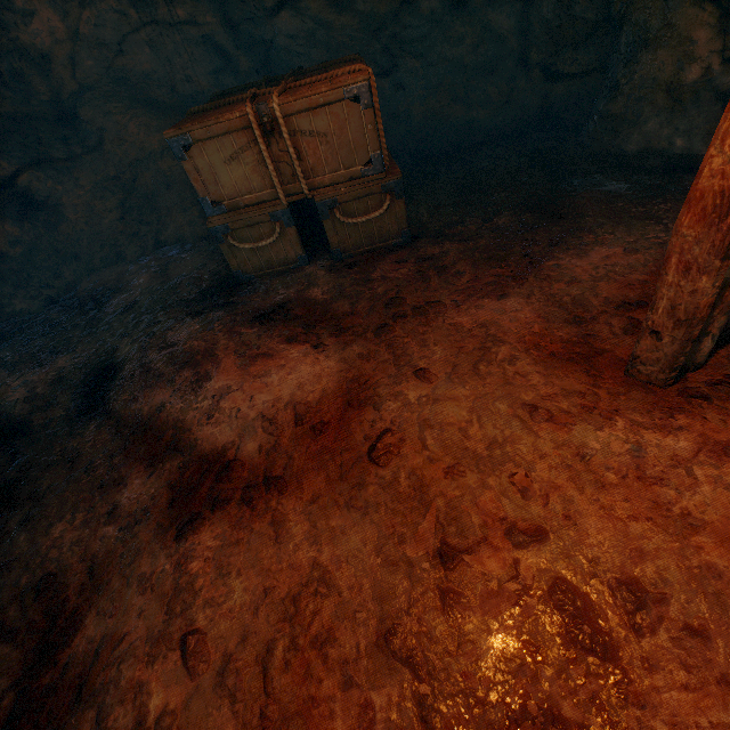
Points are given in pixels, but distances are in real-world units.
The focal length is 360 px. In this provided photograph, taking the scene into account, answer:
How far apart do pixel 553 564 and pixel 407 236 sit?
3.63m

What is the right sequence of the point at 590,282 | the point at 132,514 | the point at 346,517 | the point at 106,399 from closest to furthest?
the point at 346,517, the point at 132,514, the point at 590,282, the point at 106,399

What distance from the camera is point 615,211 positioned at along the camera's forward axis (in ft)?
12.6

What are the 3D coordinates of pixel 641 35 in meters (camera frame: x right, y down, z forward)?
(3.24, -3.86, 4.28)

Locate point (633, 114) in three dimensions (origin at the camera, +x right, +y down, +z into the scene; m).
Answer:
(3.37, -3.14, 4.58)

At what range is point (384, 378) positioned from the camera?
296 centimetres

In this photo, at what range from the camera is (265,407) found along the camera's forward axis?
2934 mm

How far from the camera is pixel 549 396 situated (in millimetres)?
2410

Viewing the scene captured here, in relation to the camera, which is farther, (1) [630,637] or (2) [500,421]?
(2) [500,421]

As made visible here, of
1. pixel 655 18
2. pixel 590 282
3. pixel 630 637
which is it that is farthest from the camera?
pixel 655 18

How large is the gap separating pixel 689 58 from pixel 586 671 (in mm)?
5735

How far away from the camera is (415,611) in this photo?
1.78 meters

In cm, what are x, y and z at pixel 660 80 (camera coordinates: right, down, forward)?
(340, -327, 419)

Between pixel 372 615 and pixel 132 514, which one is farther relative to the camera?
pixel 132 514

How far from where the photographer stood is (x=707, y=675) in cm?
144

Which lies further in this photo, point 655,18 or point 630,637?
point 655,18

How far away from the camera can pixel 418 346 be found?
312 centimetres

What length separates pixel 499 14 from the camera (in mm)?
5543

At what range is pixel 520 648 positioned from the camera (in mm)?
1612

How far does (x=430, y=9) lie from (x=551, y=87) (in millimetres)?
2215

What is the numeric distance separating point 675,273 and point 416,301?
204cm

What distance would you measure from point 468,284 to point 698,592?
272 cm

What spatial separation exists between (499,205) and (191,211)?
473cm
